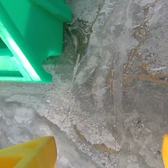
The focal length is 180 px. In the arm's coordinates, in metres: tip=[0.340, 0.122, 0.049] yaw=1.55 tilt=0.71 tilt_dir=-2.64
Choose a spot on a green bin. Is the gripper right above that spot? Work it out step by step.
Green bin: at (11, 26)
Spot straight below the gripper: (127, 134)
Offset right in the picture ≈ -0.041 m
Offset up in the picture ≈ 0.061 m
Picture right, in the arm's axes = (cos(yaw), sin(yaw)) = (cos(1.55), sin(1.55)) = (0.021, 1.000)
Picture up, in the arm's axes = (-sin(yaw), cos(yaw)) = (-1.000, 0.021)
Move = offset right × picture right + offset up × picture up = -0.041 × (0.021, 1.000) + 0.061 × (-1.000, 0.021) = (-0.062, -0.040) m
New position = tip + move = (0.340, 0.122) + (-0.062, -0.040) = (0.278, 0.082) m
Length of the move = √((-0.062)² + (-0.040)²) = 0.074 m
Lined up (within 0.02 m)? 0.074 ≥ 0.02, so no
